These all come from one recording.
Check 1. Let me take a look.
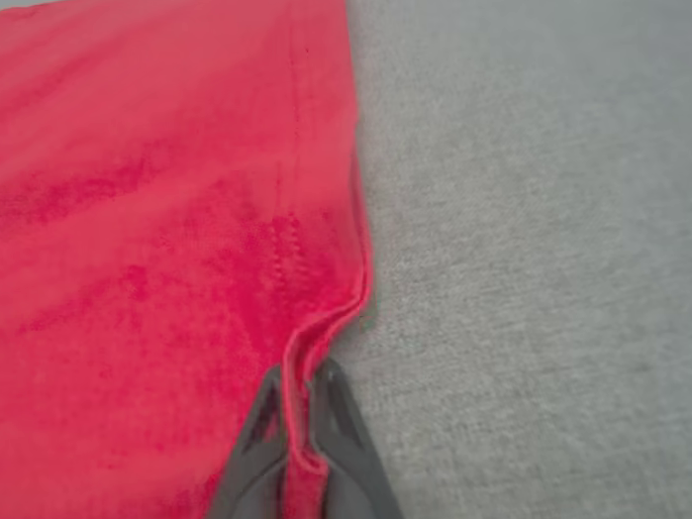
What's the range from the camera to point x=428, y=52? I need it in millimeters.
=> 137 millimeters.
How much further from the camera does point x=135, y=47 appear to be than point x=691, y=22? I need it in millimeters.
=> 37 millimeters.
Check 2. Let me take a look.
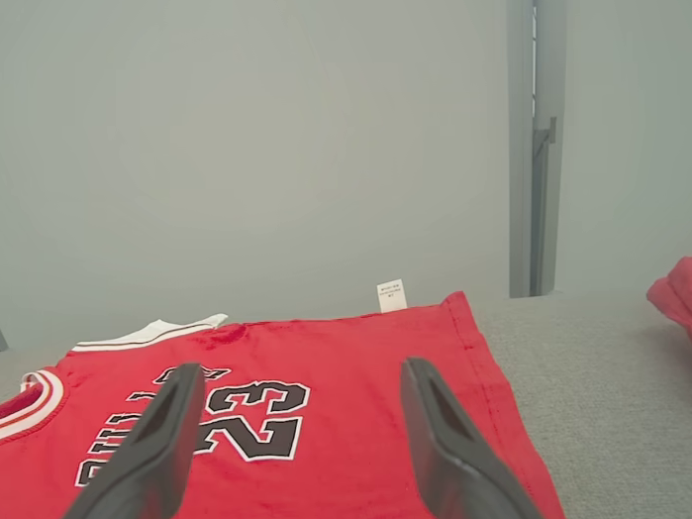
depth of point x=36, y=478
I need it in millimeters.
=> 284 millimeters.
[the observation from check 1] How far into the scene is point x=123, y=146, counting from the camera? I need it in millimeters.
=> 130 millimeters.
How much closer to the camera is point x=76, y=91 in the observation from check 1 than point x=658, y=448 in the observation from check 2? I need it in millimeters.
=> 115 millimeters.
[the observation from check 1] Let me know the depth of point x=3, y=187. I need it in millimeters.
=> 126 millimeters.
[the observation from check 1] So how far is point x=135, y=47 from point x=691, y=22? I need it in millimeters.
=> 150 millimeters.
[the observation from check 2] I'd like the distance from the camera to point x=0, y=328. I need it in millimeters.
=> 883 millimeters.
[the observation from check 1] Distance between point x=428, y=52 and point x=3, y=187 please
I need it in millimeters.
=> 117 millimeters.
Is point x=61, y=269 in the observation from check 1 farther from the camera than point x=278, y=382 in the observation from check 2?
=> No.
